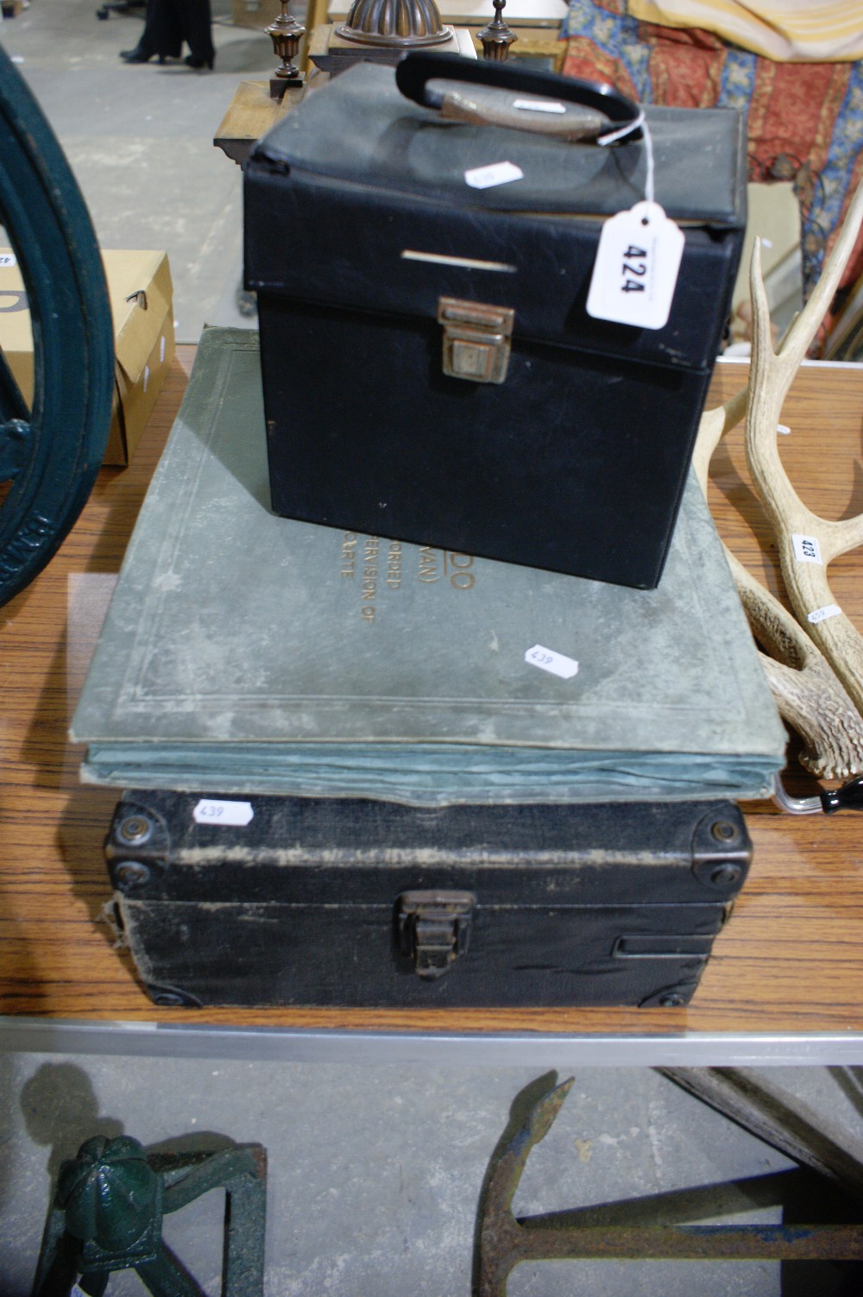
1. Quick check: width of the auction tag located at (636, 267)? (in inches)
About 1.3 inches
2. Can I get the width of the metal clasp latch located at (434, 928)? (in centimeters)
About 3.3 centimeters
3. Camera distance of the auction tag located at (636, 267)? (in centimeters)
About 54.2 centimeters
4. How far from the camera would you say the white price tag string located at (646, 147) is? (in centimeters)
About 56.4 centimeters
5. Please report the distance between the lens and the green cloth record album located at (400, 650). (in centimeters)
About 61.8 centimeters
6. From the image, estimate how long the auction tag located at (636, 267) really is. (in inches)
About 2.0 inches
